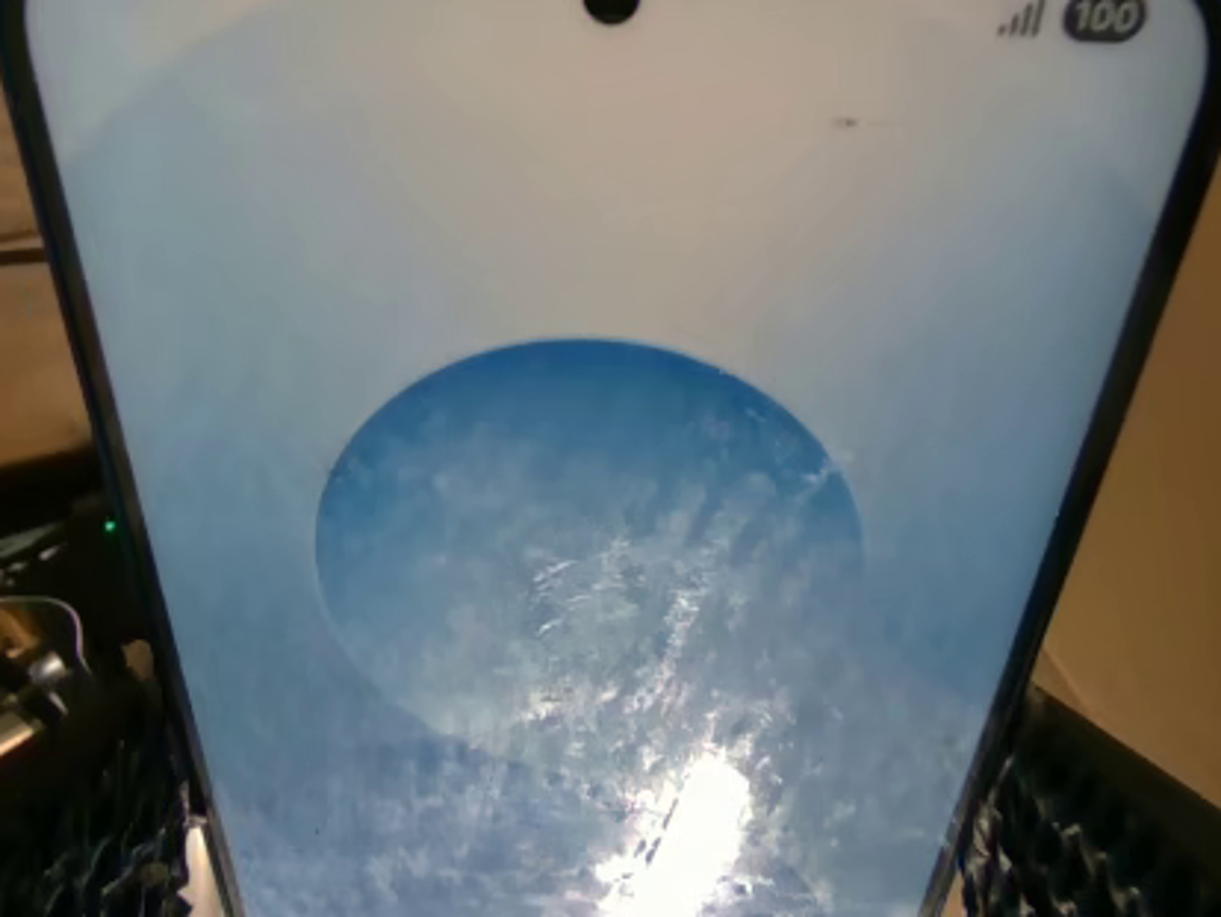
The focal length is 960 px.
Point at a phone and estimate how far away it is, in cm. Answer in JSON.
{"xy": [617, 219], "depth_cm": 6.3}
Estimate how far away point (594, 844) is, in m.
0.088
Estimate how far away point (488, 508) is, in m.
0.073
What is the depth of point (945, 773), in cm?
8.3
